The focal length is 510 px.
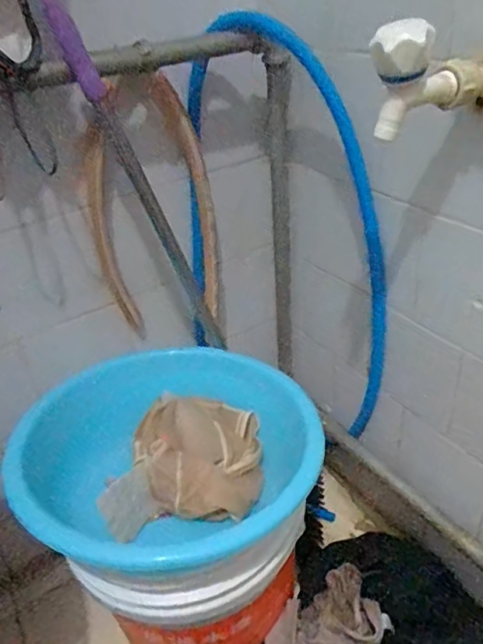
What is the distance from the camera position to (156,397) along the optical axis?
703 mm

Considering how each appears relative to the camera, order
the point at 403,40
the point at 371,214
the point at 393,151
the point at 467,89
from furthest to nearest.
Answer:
the point at 371,214, the point at 393,151, the point at 467,89, the point at 403,40

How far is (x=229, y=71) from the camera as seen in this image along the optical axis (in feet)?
2.175

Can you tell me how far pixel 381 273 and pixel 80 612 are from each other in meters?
0.673

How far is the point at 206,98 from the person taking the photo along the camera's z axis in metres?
0.660

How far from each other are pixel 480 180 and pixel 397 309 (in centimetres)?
21.4

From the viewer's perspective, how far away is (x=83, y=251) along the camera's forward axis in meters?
0.691

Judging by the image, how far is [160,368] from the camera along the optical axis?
70.2 cm

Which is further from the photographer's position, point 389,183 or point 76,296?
point 76,296

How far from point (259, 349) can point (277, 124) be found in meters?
0.403

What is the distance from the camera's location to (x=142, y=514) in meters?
0.585

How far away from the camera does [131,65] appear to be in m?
0.568

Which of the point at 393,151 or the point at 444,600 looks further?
the point at 444,600

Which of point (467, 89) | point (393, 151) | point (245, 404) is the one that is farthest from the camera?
point (245, 404)

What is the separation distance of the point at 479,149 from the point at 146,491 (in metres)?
0.499

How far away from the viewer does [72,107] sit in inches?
22.90

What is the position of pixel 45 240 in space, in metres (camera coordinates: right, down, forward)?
(-0.247, -0.103, 0.643)

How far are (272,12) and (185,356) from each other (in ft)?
1.523

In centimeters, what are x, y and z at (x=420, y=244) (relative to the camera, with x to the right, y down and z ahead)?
(20.4, -8.9, 58.4)

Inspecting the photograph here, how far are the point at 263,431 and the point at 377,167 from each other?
1.178 ft

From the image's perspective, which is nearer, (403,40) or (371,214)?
(403,40)

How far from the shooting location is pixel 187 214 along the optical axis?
720mm

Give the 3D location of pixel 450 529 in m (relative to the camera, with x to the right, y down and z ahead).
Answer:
(0.286, 0.284, 0.698)
